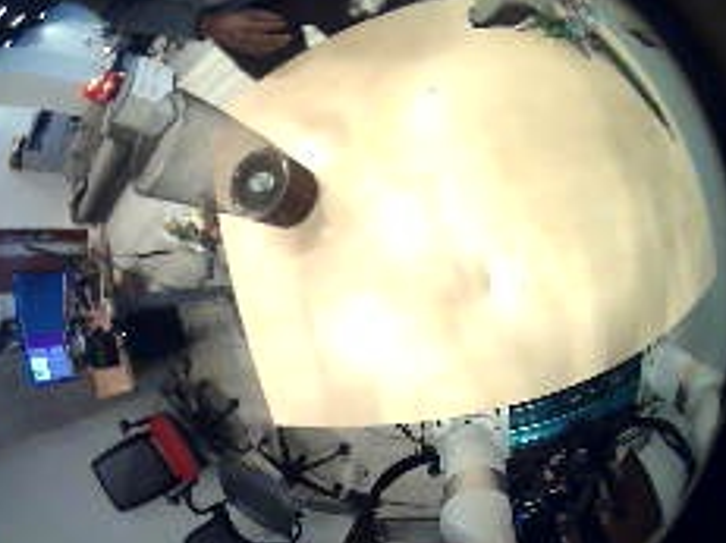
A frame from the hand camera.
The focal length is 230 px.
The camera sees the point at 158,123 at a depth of 6.8 inches.
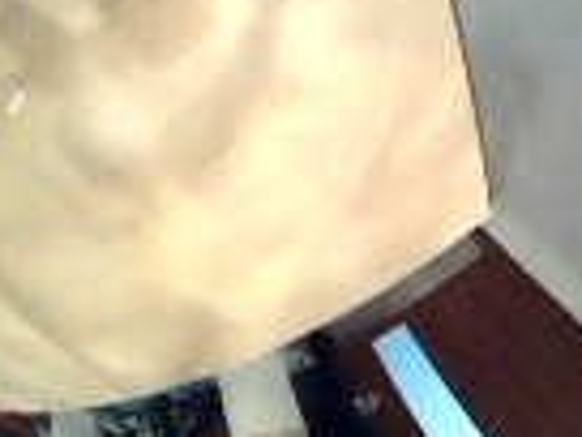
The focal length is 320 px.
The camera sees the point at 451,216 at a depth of 11.9 inches.
